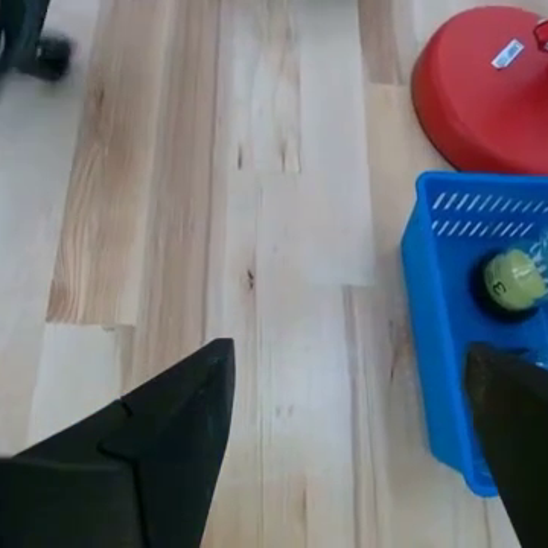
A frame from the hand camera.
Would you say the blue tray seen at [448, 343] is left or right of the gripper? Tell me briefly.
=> The blue tray seen at [448, 343]? right.
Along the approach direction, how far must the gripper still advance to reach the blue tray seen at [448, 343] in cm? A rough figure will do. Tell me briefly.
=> 11 cm more.
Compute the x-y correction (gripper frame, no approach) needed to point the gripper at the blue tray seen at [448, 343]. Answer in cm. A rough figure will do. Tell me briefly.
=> Move 6 cm right and 5 cm down.
